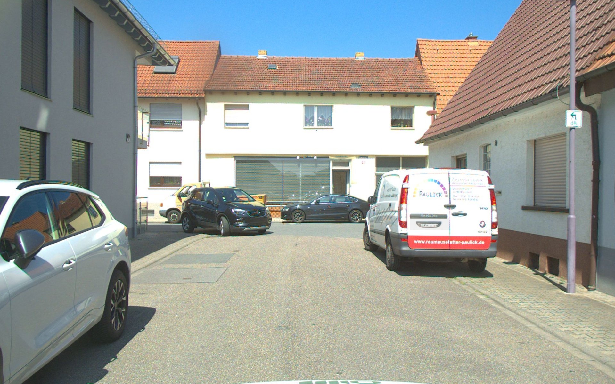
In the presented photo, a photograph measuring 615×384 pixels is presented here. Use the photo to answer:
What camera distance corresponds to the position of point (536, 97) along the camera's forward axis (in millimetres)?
9596

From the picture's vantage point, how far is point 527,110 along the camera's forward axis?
10.3 m

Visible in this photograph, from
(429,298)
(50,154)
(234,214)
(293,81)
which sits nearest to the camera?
(429,298)

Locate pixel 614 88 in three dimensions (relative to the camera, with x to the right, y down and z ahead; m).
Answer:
(4.46, -1.41, 7.64)

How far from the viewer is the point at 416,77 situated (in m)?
29.8

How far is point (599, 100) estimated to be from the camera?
8.30 metres

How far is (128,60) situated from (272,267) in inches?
350

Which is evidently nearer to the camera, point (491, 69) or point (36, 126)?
point (36, 126)

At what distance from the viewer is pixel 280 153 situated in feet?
91.3

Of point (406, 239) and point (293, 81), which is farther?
point (293, 81)

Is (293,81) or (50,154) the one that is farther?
(293,81)

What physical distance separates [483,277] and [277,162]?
19697 mm

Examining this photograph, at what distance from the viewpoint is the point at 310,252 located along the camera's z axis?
12298 mm

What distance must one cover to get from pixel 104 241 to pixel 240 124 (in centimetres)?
2378

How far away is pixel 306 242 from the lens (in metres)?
14.8

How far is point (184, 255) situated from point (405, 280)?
586 centimetres

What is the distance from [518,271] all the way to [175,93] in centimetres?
2174

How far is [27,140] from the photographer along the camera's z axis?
991 centimetres

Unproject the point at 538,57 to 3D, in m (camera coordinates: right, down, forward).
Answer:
(5.01, -2.77, 11.45)

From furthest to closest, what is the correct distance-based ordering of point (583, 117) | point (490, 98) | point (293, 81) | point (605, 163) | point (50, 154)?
point (293, 81) > point (490, 98) > point (50, 154) > point (583, 117) > point (605, 163)

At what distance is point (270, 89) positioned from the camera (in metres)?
27.8

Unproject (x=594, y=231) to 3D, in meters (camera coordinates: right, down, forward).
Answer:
(4.54, 0.66, 8.32)

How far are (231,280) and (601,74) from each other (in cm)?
654
